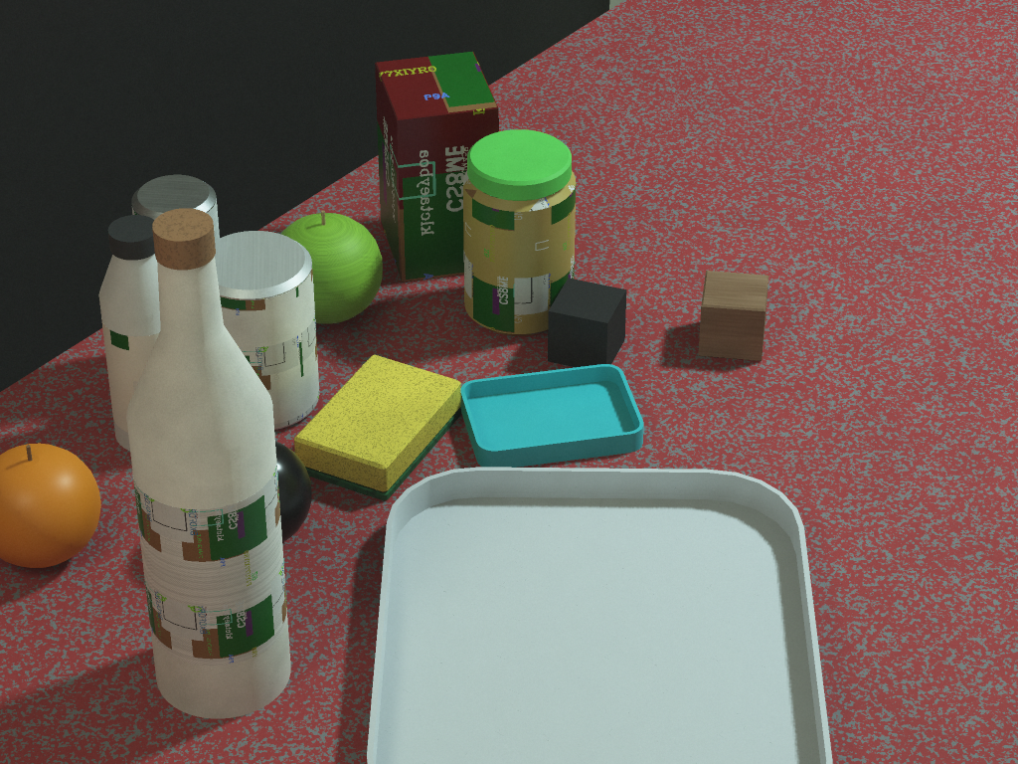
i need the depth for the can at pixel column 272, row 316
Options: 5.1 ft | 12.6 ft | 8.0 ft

5.1 ft

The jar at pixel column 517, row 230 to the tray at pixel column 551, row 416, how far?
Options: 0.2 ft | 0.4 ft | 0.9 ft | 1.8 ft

0.4 ft

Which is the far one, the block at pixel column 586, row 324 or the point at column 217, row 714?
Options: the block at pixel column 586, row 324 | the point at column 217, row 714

the block at pixel column 586, row 324

